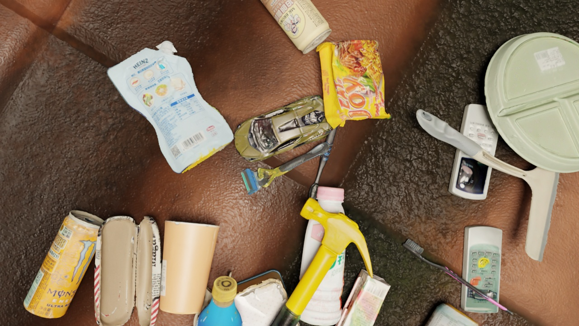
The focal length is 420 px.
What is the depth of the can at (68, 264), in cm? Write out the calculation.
Opposite edges: (91, 214), (40, 316)
Actual span ≈ 16.6 cm
Span in pixels = √((91 − 40)² + (316 − 214)²) = 114 px
Distance from the camera = focal length × actual span / span in pixels = 420 × 16.6 / 114 = 61.2 cm
